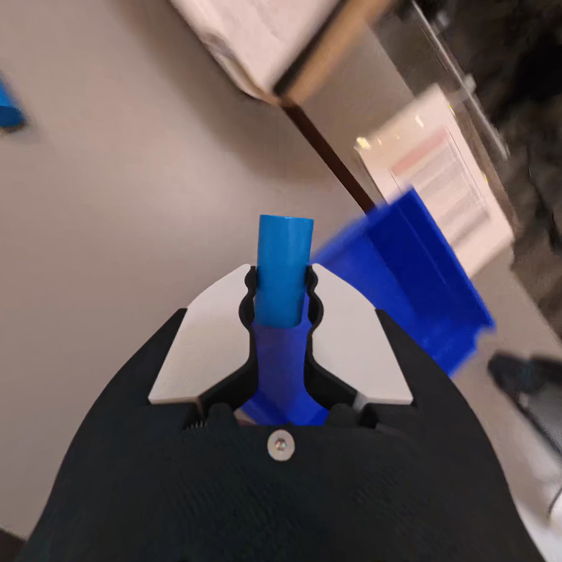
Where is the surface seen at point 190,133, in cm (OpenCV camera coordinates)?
(-10.8, -17.7, 28.3)

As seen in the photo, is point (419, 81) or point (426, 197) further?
point (419, 81)

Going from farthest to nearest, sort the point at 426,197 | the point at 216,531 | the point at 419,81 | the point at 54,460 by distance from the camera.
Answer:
1. the point at 419,81
2. the point at 426,197
3. the point at 54,460
4. the point at 216,531

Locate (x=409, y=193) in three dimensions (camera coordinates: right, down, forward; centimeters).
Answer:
(13.5, -9.1, 24.6)

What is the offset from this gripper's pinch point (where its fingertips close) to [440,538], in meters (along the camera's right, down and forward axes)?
(0.026, 0.050, -0.106)

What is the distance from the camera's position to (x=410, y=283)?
1.128 feet

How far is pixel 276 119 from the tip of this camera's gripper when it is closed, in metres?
0.26

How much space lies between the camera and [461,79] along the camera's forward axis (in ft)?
4.09

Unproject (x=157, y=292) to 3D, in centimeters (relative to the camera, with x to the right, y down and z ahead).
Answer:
(-15.0, 1.4, 28.6)

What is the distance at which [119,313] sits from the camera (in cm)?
27.7

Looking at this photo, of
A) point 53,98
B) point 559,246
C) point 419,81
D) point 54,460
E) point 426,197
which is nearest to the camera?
point 53,98

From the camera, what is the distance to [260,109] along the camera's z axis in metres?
0.30

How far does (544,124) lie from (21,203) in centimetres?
230.9

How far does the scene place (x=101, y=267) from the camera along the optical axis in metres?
0.27

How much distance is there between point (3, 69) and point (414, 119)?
494 mm

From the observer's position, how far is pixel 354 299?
99mm

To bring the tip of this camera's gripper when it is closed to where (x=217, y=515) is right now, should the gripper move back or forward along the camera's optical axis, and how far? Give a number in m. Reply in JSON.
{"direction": "back", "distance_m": 0.104}

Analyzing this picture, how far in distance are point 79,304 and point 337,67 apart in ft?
1.45

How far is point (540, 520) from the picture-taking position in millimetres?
536

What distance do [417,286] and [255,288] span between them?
0.974ft

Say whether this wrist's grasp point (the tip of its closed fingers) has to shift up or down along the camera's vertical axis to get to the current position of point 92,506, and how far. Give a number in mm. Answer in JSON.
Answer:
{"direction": "down", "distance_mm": 47}

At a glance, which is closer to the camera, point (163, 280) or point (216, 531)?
point (216, 531)

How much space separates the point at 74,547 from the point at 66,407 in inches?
13.03

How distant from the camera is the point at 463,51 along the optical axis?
4.056 ft

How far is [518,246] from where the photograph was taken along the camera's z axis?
142.8cm

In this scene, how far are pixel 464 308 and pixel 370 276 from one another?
11.9cm

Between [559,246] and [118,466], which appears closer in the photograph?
[118,466]
